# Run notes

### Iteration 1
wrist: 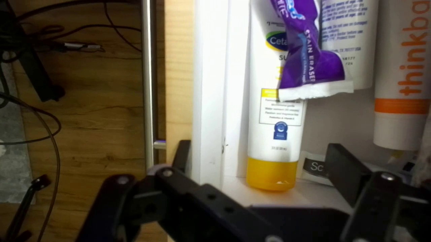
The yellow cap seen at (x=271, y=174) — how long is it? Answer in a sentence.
Measured end to end, the yellow cap seen at (x=271, y=174) is approximately 0.042 m.
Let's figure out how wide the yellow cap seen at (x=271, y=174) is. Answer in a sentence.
Width-wise, the yellow cap seen at (x=271, y=174) comes in at 0.026 m.

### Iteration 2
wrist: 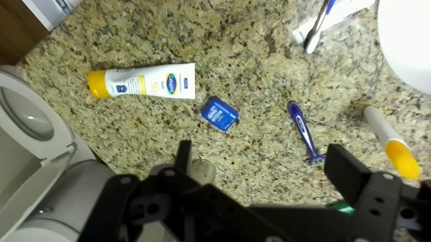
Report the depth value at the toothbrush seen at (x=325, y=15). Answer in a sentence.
The distance between the lens and the toothbrush seen at (x=325, y=15) is 0.308 m.
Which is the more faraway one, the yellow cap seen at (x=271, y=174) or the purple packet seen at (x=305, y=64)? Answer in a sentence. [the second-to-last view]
Depth comparison of the yellow cap seen at (x=271, y=174) and the purple packet seen at (x=305, y=64): the farther is the yellow cap.
